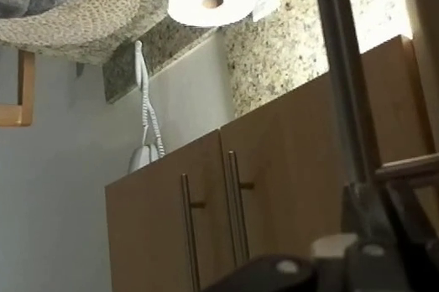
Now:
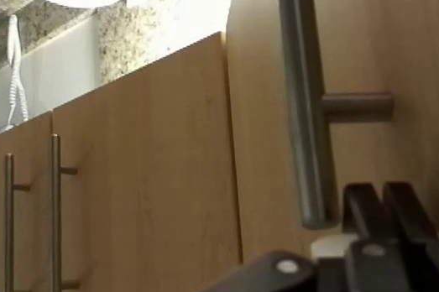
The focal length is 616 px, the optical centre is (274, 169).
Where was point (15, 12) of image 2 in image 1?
[139, 37]
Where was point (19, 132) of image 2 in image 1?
[187, 152]
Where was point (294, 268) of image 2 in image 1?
on the gripper
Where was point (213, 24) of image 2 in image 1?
hidden
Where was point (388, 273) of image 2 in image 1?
on the gripper
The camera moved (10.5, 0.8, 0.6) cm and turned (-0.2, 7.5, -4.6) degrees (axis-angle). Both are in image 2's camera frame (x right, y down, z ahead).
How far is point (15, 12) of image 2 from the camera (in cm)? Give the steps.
Same point in image 1: (139, 37)
Lens distortion: small
Corrected for the turn = (139, 37) rotated by (0.2, -7.5, 4.6) degrees = (63, 16)
Shift in x = 63 - 15 = 48 px
Pixels from centre = 63 - 274 = -211 px
Depth = (focal length × move right - pixels from centre × move ahead) / shift = (616 × 10.5 - (-211) × 0.6) / 48 = (6468 - (-126.6)) / 48 = 6594.6 / 48 = 137.4 cm
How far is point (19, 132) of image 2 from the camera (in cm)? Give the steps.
Same point in image 1: (187, 152)
Lens distortion: small
Corrected for the turn = (187, 152) rotated by (0.2, -7.5, 4.6) degrees = (105, 139)
Shift in x = 105 - 19 = 86 px
Pixels from centre = 105 - 274 = -169 px
Depth = (focal length × move right - pixels from centre × move ahead) / shift = (616 × 10.5 - (-169) × 0.6) / 86 = (6468 - (-101.4)) / 86 = 6569.4 / 86 = 76.4 cm
